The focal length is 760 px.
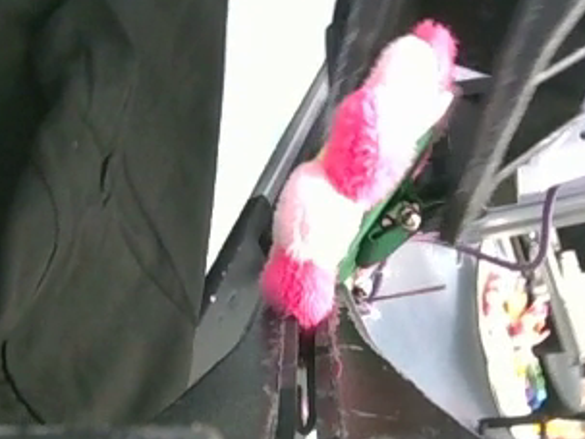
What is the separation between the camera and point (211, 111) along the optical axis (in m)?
0.43

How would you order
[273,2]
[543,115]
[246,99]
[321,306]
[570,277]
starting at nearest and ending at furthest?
[321,306] → [543,115] → [246,99] → [273,2] → [570,277]

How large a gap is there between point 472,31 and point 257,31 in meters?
0.36

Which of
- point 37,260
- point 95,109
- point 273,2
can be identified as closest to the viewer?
point 37,260

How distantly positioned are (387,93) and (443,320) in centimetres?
66.9

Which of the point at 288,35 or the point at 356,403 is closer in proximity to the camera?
the point at 356,403

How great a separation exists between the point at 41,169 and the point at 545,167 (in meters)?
0.31

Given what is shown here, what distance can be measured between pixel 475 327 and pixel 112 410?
2.042ft

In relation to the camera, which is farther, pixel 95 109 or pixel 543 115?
pixel 95 109

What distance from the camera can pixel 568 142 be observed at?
1.490 ft

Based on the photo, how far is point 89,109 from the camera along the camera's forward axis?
307 millimetres

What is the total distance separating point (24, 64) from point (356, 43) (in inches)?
7.89

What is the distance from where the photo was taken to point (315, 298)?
12.1cm

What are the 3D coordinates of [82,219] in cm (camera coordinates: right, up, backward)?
(-8.2, 0.0, -29.7)

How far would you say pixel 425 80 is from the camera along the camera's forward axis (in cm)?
12.7

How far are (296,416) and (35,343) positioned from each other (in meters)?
0.23

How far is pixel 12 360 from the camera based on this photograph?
280 mm

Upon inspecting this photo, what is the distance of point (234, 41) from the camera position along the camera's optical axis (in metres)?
0.50

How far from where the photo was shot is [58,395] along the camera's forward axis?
0.29m

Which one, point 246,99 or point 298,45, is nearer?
point 246,99

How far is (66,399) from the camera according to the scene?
0.972 feet

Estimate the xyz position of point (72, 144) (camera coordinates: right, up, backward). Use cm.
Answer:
(-8.5, 2.9, -29.5)

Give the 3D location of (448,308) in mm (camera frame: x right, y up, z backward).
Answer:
(166, -94, -795)
